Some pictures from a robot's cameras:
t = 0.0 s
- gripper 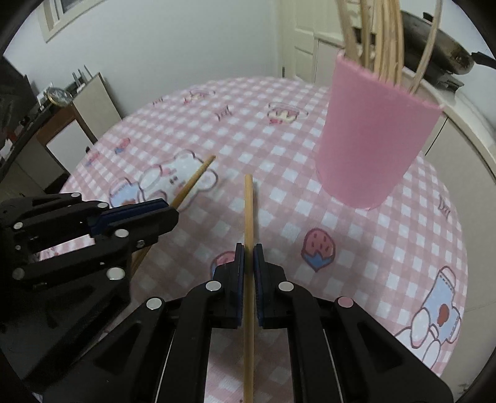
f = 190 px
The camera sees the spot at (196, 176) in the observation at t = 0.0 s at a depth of 6 inches.
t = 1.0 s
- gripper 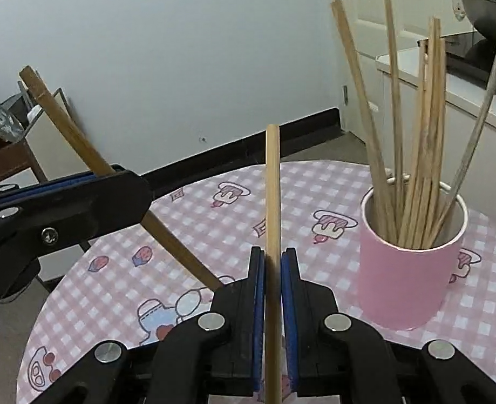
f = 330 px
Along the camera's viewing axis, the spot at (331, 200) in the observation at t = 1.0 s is 16 inches out.
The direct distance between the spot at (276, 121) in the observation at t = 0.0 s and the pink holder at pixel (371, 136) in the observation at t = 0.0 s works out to 5 inches.
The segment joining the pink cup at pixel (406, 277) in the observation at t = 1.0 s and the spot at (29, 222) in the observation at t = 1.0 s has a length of 8 inches.
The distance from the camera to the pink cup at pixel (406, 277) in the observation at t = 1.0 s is 8 inches.
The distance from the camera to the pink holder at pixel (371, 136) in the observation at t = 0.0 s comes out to 3 inches.
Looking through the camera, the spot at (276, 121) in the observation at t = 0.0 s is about 8 inches away.
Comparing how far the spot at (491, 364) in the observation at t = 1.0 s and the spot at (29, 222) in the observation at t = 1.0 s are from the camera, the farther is the spot at (491, 364) in the observation at t = 1.0 s.
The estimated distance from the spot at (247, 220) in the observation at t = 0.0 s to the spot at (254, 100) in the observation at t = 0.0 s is 7 inches.
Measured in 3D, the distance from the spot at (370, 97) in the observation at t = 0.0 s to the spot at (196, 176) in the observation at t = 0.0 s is 6 inches.
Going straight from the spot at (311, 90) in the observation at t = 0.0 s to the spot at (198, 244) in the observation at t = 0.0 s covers 11 inches.
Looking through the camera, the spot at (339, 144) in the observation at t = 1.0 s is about 68 inches away.
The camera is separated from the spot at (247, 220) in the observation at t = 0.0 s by 5 inches.
